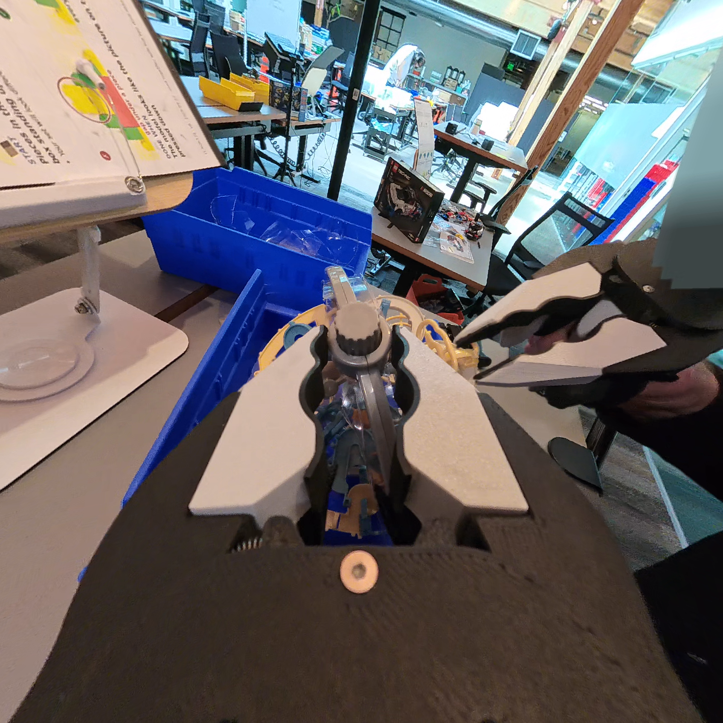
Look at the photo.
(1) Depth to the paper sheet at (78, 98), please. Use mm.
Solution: 221
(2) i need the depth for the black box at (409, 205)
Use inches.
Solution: 62.5
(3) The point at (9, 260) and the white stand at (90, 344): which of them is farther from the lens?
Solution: point at (9, 260)
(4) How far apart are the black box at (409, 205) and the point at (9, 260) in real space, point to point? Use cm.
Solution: 210.0
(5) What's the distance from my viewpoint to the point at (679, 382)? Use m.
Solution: 0.223
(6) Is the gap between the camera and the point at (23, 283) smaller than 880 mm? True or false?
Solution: true
